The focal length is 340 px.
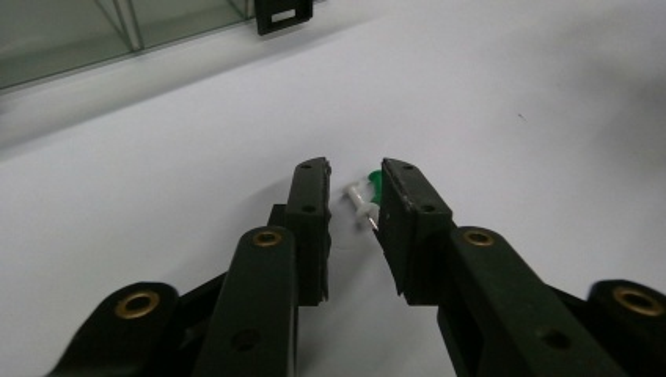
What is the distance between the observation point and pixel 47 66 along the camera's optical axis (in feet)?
0.36

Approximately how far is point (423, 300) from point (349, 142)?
0.233ft

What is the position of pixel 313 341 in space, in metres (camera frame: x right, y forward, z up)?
(-0.006, 0.097, -0.043)

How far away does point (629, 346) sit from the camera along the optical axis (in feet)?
0.18

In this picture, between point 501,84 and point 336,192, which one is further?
point 501,84

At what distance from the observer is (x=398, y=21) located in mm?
178

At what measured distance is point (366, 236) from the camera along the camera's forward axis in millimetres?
116

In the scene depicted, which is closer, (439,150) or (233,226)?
(233,226)

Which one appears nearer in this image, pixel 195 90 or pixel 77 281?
pixel 77 281

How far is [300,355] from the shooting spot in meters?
0.09

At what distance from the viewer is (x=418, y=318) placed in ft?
0.35

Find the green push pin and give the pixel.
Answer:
[374,183]

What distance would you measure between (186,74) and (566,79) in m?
0.20

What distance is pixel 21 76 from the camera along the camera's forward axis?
10.9 centimetres

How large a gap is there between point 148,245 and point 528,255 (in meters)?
0.13

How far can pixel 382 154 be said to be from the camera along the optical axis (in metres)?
0.13

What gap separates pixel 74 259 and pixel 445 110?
147 mm

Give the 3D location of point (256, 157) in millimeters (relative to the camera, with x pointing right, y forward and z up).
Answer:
(-27, 120, 11)

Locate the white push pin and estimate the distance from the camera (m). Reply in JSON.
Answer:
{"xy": [360, 201], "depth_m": 0.117}
